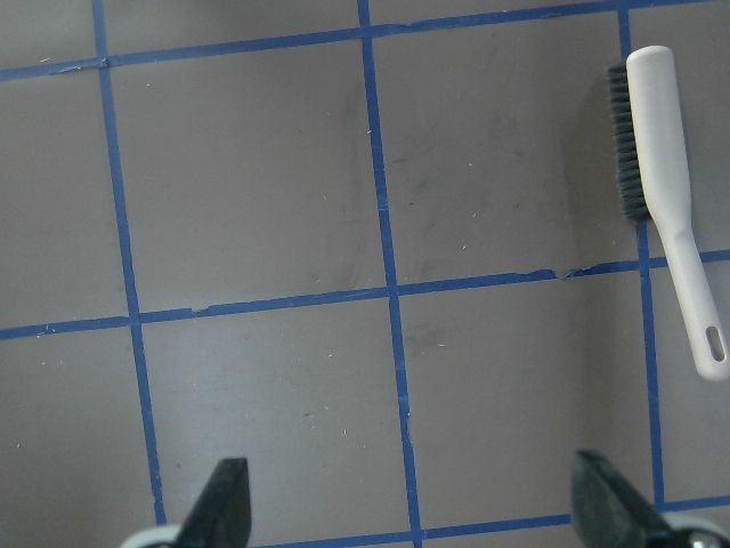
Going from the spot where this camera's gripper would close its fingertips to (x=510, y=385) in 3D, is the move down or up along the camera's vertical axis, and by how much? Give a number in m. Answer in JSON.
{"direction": "down", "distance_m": 0.046}

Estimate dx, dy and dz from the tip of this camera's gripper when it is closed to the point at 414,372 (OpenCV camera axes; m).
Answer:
(0.034, 0.034, 0.341)

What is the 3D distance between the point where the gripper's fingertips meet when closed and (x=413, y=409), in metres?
0.352

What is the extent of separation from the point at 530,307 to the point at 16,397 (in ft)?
1.629

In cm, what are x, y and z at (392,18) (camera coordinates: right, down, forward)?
(2.4, -23.3, 47.9)

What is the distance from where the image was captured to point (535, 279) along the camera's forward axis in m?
0.496

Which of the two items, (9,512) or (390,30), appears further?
(9,512)

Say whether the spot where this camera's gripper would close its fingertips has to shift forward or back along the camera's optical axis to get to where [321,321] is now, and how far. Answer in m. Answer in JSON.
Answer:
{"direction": "forward", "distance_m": 0.338}

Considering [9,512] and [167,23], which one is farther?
[9,512]

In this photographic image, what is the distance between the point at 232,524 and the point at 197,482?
1.398 ft

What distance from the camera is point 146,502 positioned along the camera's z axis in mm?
510

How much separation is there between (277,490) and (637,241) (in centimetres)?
41.4

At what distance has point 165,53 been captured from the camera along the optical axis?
0.482 metres

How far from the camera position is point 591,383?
503 mm

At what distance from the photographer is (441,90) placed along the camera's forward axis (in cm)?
48.4

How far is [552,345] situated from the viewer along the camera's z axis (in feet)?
1.641

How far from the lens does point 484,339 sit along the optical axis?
50.0 cm

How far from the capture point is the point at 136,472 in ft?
1.667

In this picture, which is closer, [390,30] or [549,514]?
[390,30]

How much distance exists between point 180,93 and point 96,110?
0.080 metres

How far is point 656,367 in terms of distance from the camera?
50.1 centimetres

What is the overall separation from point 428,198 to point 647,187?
184mm

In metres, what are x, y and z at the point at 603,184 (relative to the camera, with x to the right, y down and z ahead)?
(0.220, -0.085, 0.490)

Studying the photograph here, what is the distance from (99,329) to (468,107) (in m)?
0.401

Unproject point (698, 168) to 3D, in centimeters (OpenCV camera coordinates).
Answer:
(30.8, -10.0, 48.8)
